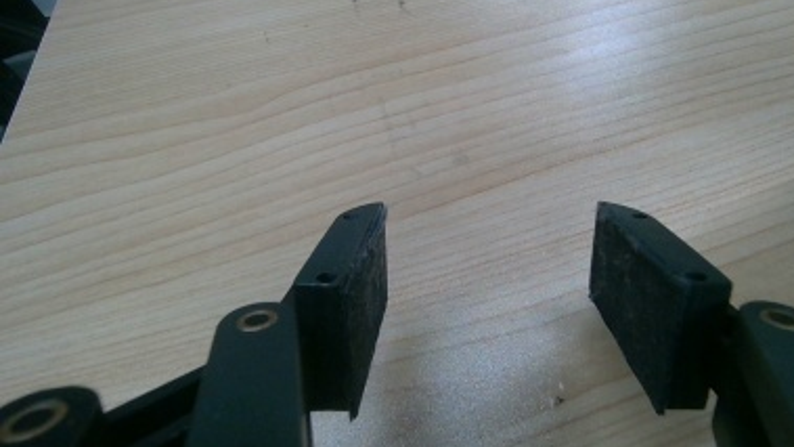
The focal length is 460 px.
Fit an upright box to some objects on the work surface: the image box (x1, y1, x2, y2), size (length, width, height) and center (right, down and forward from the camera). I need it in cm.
black plastic object: [591, 201, 731, 413]; [4.8, 1.4, 3.9]; [5.7, 1.7, 10.0] cm

